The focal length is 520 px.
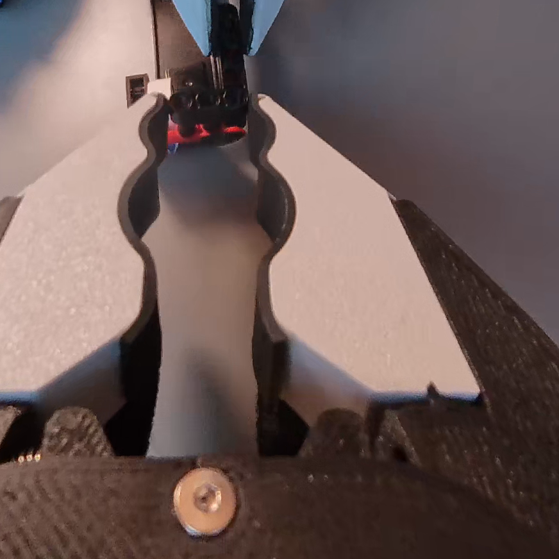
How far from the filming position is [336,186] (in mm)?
100

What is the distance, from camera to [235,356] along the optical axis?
0.161 metres

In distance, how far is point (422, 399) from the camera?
72 mm

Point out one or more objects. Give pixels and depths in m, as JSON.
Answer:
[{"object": "small red-and-black sub-assembly", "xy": [204, 118], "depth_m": 0.143}]

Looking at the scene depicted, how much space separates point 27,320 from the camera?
0.235 ft

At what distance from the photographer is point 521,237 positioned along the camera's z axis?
0.163 m

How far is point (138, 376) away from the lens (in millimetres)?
78

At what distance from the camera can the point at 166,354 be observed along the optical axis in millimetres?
163
